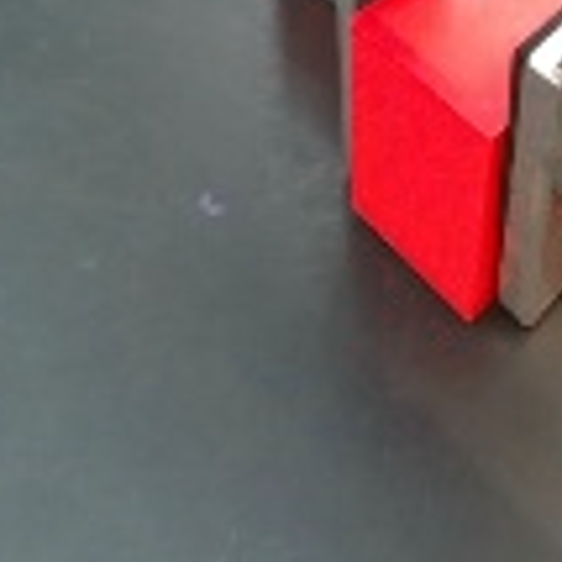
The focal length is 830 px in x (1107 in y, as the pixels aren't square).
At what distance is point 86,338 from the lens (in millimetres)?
143

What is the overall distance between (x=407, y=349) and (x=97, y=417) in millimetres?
50

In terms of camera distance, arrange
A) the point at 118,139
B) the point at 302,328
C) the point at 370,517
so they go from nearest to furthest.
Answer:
the point at 370,517, the point at 302,328, the point at 118,139

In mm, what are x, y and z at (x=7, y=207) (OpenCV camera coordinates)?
(-49, -10, 161)

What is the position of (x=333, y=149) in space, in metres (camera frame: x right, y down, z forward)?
(0.011, -0.019, 0.164)

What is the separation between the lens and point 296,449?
0.128m

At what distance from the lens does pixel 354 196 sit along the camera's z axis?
0.502 ft

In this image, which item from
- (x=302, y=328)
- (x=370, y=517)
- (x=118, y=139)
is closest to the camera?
(x=370, y=517)

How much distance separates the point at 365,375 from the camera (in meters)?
0.134

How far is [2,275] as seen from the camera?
0.152 meters

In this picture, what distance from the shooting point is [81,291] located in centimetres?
14.9

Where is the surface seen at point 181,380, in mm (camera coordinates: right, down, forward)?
(-16, 12, 136)

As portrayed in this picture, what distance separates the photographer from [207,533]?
121mm

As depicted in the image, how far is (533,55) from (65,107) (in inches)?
3.92

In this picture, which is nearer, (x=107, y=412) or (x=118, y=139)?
(x=107, y=412)

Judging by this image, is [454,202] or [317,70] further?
[317,70]

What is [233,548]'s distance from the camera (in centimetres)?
11.9

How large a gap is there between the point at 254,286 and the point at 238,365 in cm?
1.3

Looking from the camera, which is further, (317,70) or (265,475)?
(317,70)

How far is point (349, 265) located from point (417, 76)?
0.030 metres

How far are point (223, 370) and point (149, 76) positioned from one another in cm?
6.3

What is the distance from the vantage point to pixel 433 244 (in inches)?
5.53
